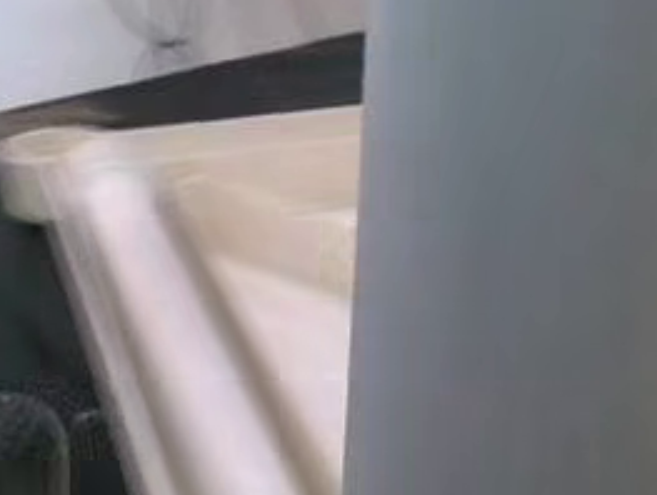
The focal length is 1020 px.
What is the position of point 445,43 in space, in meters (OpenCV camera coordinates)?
(0.006, -0.011, 0.056)

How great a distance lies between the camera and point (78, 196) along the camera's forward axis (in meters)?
0.442

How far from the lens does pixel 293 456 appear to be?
28.7cm

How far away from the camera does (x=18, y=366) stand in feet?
1.295

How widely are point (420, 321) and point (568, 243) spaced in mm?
11

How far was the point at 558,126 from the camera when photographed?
5.4cm

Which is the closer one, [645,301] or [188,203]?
[645,301]

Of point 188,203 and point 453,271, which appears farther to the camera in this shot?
point 188,203

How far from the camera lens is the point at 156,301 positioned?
361 millimetres

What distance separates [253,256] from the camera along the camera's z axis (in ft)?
1.459

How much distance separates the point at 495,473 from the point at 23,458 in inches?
1.71

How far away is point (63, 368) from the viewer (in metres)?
0.394

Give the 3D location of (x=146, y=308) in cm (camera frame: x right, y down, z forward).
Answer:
(-6.4, 2.2, 35.8)

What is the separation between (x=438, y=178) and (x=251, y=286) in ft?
1.105

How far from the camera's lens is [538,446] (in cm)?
6.0

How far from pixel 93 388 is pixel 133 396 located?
0.192 feet

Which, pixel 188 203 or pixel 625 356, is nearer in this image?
pixel 625 356

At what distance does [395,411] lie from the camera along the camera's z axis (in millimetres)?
65

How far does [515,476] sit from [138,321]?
300 mm

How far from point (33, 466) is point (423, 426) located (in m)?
0.040

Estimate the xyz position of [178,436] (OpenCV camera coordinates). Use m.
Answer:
(-0.044, 0.056, 0.295)
